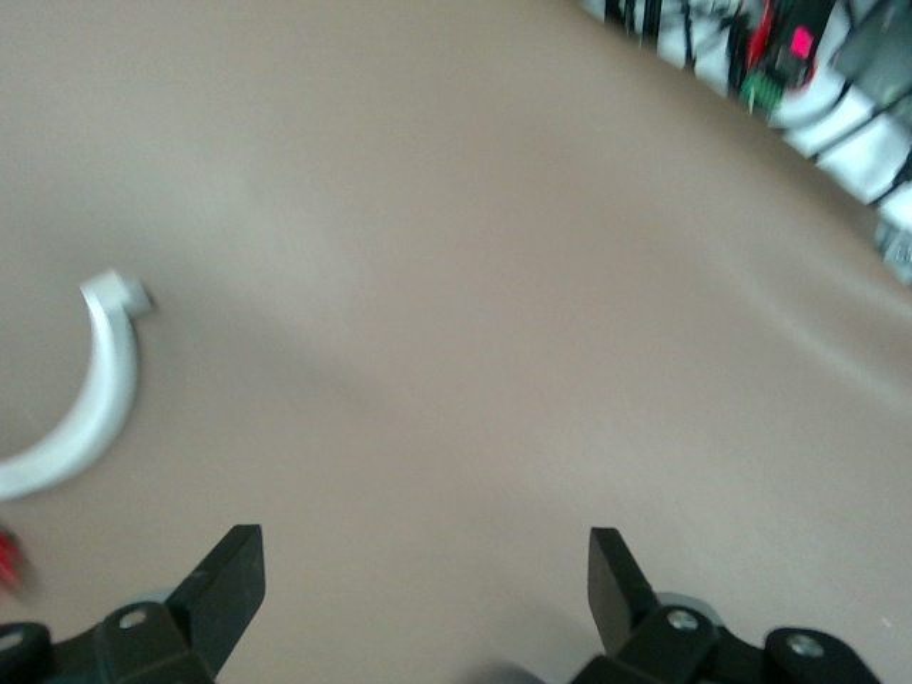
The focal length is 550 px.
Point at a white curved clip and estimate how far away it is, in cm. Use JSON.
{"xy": [87, 431], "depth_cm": 35.0}
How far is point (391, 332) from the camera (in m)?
0.37
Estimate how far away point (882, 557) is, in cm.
37.4
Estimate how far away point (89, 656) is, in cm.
9.9
